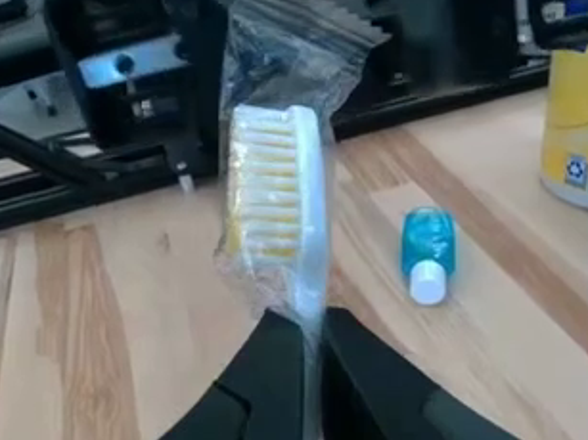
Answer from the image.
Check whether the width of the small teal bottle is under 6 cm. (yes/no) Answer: yes
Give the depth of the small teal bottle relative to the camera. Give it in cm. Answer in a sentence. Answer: The z-distance from the camera to the small teal bottle is 44 cm.
